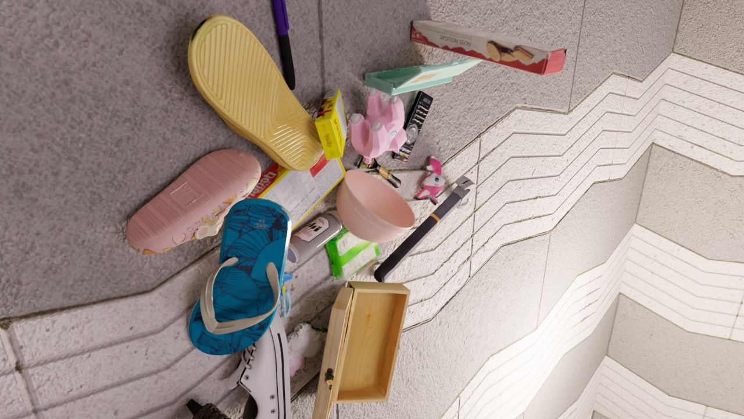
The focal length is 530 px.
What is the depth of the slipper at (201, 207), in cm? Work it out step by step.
Opposite edges: (140, 253), (254, 156)
True size across the view: about 19.8 cm
Size in the image = sqrt((254 - 140)^2 + (253 - 156)^2) = 150 px
Depth = focal length * true size / size in the image = 530 * 19.8 / 150 = 70.0 cm
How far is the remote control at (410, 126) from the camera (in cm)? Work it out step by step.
Opposite edges: (426, 93), (399, 161)
True size across the view: about 14.3 cm
Size in the image = sqrt((426 - 399)^2 + (161 - 93)^2) = 73 px
Depth = focal length * true size / size in the image = 530 * 14.3 / 73 = 103.8 cm
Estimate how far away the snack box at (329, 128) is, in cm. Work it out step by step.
Opposite edges: (326, 92), (338, 158)
True size across the view: about 10.2 cm
Size in the image = sqrt((338 - 326)^2 + (158 - 92)^2) = 67 px
Depth = focal length * true size / size in the image = 530 * 10.2 / 67 = 80.7 cm
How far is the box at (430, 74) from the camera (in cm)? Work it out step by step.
Opposite edges: (364, 80), (482, 61)
True size across the view: about 21.0 cm
Size in the image = sqrt((482 - 364)^2 + (80 - 61)^2) = 120 px
Depth = focal length * true size / size in the image = 530 * 21.0 / 120 = 92.8 cm
